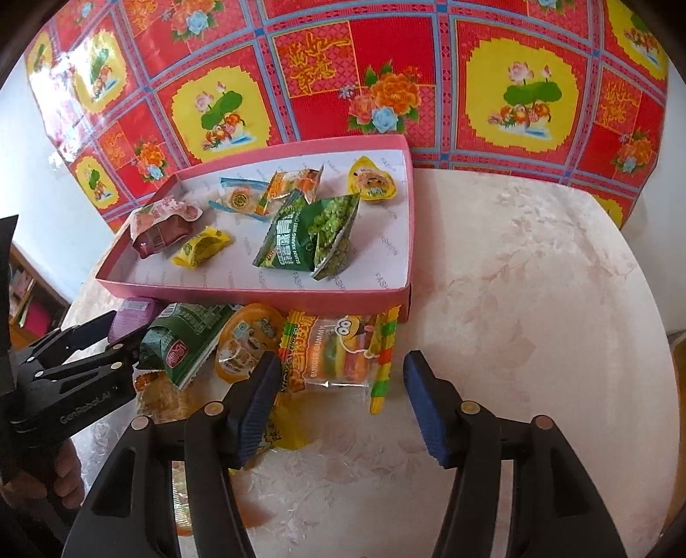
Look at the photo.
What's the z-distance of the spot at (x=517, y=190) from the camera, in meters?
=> 0.191 meters.
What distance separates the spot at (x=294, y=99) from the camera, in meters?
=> 0.200 meters.
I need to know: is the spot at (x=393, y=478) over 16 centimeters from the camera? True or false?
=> False.
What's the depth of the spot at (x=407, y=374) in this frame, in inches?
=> 4.1 inches.
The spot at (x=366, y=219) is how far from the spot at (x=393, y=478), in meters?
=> 0.166 meters.
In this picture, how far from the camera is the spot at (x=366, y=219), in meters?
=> 0.191 meters.
